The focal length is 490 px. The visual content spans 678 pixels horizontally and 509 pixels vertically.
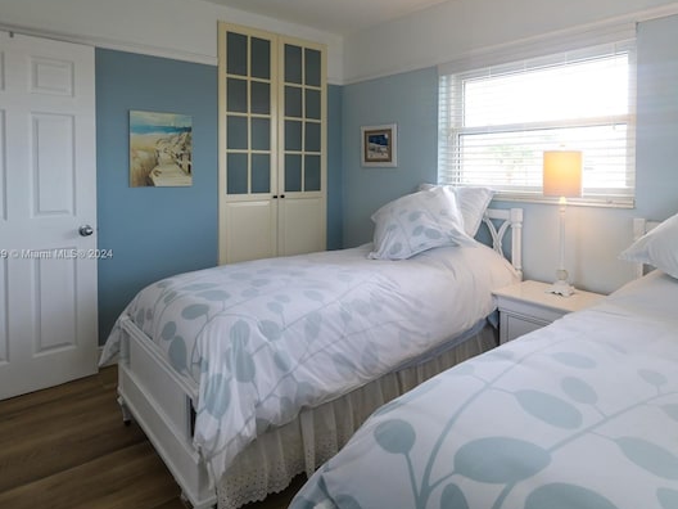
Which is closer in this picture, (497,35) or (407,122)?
(497,35)

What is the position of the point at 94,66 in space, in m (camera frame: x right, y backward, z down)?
(-1.51, -3.07, -1.16)

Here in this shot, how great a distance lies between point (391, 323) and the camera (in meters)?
2.21

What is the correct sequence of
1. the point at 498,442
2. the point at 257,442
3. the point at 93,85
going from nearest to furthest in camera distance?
the point at 498,442, the point at 257,442, the point at 93,85

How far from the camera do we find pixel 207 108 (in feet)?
11.8

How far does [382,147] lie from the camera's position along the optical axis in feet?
12.9

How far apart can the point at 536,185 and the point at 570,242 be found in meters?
0.42

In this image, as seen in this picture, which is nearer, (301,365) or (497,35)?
(301,365)

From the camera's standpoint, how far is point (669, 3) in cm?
231

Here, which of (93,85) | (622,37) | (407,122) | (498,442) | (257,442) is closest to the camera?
(498,442)

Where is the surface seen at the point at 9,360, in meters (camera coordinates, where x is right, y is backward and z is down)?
(-1.91, -2.91, 0.62)

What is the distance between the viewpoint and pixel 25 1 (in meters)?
2.85

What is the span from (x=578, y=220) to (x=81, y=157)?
299 centimetres

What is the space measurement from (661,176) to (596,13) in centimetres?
96

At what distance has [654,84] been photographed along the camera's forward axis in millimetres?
2392

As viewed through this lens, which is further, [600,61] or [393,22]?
[393,22]

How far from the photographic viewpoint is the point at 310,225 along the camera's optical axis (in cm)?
425

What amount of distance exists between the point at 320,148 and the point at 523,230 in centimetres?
197

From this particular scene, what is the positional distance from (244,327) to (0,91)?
83.1 inches

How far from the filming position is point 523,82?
302 cm

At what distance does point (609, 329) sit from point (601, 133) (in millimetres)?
1592

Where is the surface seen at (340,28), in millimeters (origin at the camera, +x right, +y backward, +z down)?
(19, -4064, -1879)

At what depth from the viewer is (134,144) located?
3.31 metres
